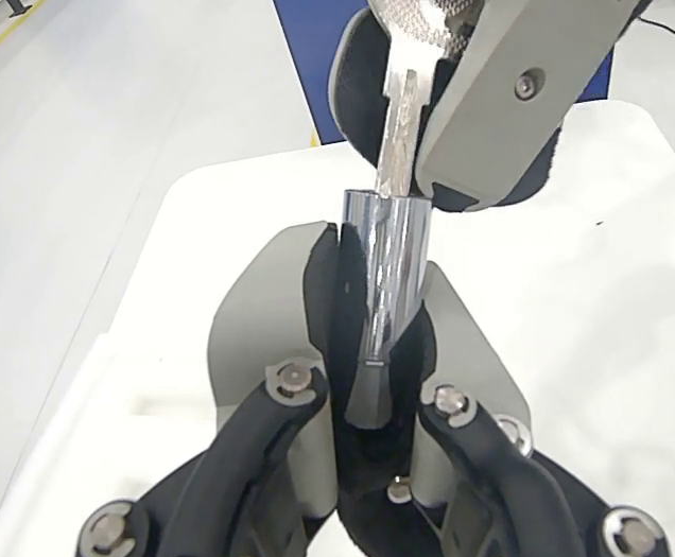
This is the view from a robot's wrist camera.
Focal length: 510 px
Prompt: How much deeper does the spot at <2, 469> sit in the image than the spot at <321, 288>? A rough figure will do. Don't use digits.
Response: One hundred ten centimetres

Prompt: How much deeper does the spot at <39, 139> sit in the image than the spot at <83, 433>? A rough figure will do. Don't use digits.
Response: One hundred eighty-five centimetres

Prompt: How much deeper does the spot at <570, 353> sit in the image than the spot at <281, 359>? A rough figure will do. Don't use digits.
Response: Thirty centimetres

Prompt: If I'm looking through this camera, how far away is the bench at <659, 299>? A rough figure will do. Don't use digits.
Response: Forty centimetres

